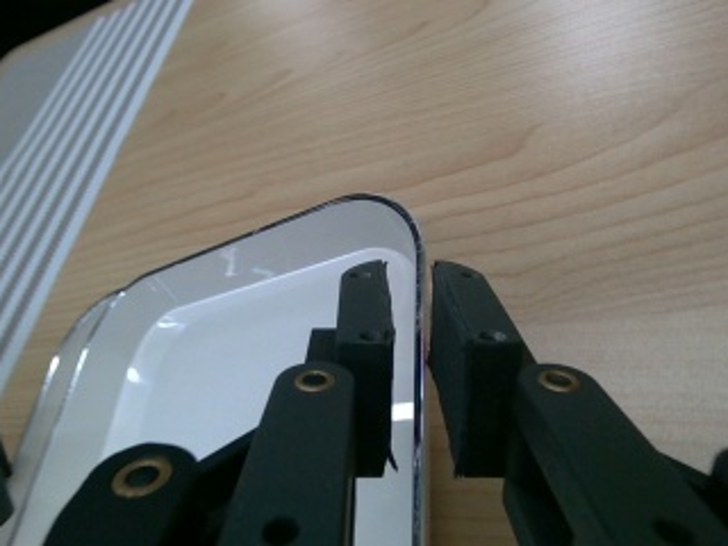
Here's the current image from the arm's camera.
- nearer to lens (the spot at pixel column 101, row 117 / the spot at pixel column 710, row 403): The spot at pixel column 710, row 403
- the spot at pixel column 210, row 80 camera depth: 13.2 inches
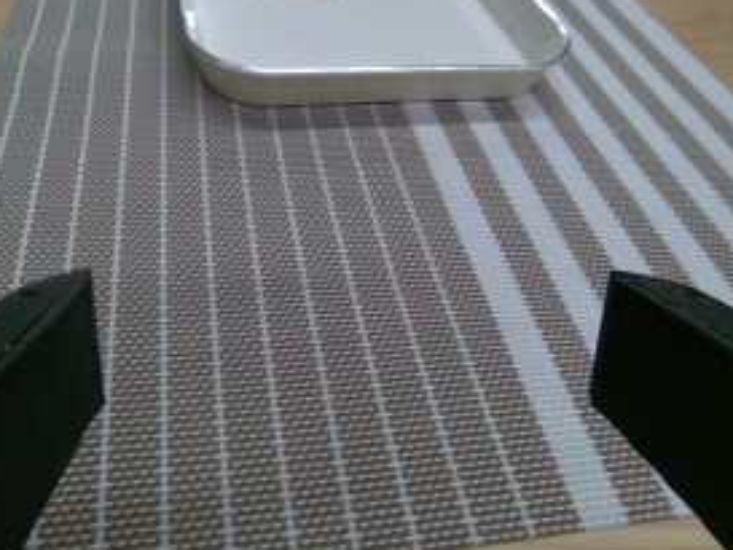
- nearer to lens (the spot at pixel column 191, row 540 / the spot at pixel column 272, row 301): The spot at pixel column 191, row 540
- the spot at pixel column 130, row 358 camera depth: 5.3 inches
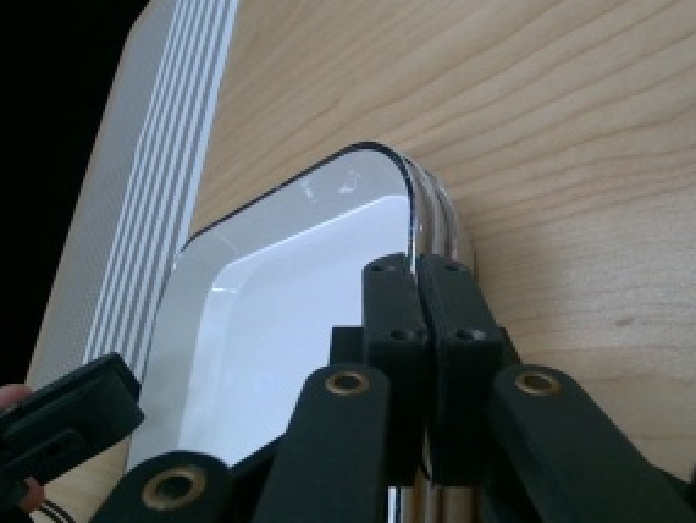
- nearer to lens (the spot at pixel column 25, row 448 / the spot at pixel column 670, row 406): The spot at pixel column 670, row 406
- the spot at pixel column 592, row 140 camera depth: 5.1 inches
